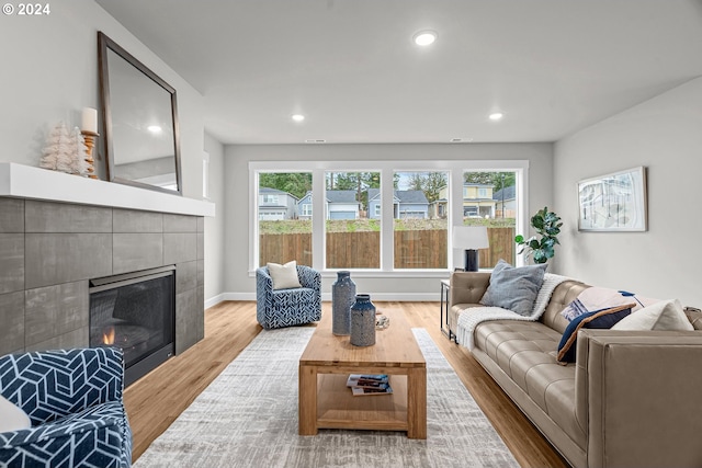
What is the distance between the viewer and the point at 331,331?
267 centimetres

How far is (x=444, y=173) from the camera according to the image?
6207 millimetres

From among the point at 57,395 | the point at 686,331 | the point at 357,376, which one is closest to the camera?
the point at 57,395

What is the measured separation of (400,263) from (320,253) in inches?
50.8

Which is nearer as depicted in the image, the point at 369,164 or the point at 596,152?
the point at 596,152

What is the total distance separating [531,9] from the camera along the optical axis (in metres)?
2.43

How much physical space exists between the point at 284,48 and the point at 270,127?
2205 mm

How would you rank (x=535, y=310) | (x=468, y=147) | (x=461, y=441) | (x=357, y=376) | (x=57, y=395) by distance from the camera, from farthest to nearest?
1. (x=468, y=147)
2. (x=535, y=310)
3. (x=357, y=376)
4. (x=461, y=441)
5. (x=57, y=395)

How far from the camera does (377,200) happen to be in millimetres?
6188

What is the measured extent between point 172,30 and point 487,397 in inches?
131

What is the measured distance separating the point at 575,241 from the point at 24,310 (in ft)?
19.7

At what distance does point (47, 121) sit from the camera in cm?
211

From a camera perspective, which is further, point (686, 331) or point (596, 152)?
point (596, 152)

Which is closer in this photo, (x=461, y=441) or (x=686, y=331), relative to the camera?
(x=686, y=331)

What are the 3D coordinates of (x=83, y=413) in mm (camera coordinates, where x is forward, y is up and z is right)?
(1443, -670, -995)

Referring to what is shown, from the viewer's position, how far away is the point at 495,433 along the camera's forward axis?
2115 millimetres

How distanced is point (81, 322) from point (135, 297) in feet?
2.20

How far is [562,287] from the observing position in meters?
3.11

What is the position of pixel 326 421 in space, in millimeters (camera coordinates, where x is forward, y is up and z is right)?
(2109, -1021, -134)

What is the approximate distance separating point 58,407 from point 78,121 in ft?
5.54

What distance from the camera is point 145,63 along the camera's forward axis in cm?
299

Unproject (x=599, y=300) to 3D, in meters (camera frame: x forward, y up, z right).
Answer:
(2.51, -0.43, 1.61)

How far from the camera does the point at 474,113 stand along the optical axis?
4.55 m
